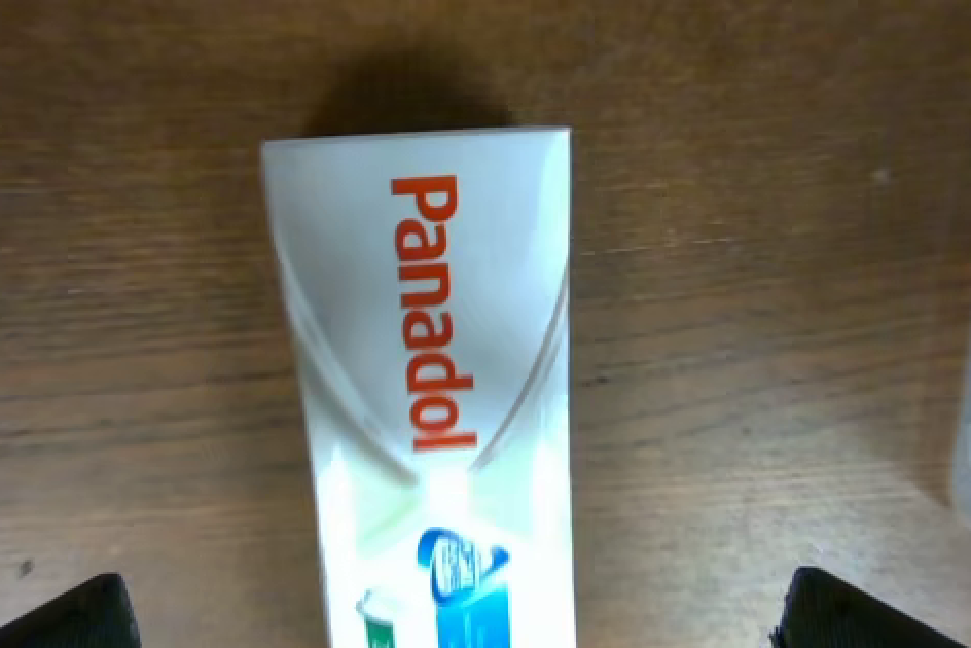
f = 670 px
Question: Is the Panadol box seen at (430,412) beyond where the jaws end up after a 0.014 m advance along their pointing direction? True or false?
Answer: True

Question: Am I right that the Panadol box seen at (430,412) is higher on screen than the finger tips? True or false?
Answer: True

